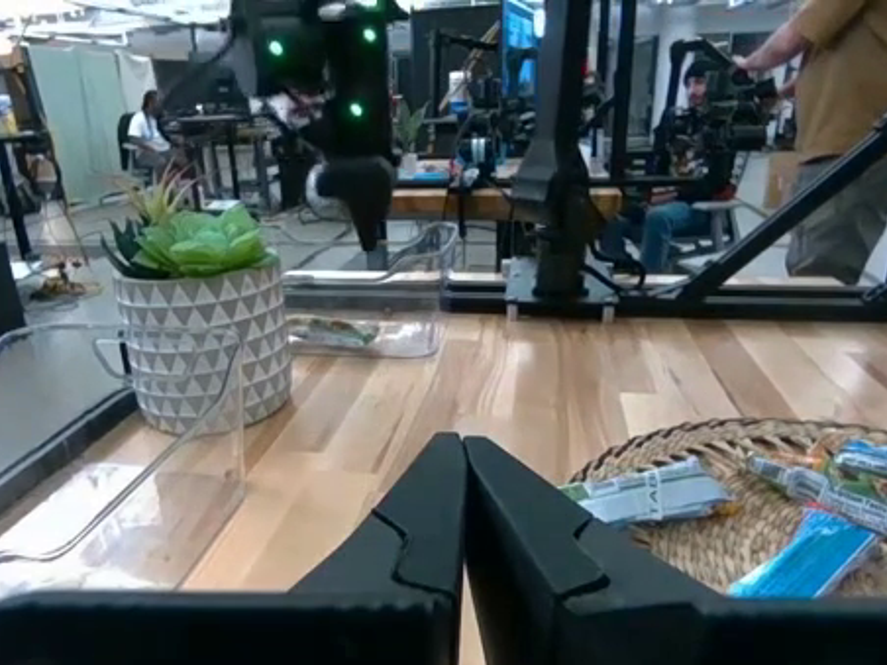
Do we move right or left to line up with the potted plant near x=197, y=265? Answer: Left.
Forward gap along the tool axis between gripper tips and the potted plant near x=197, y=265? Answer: 36 centimetres.
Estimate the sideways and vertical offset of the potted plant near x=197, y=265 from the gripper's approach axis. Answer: Left: 17 centimetres, down: 4 centimetres.
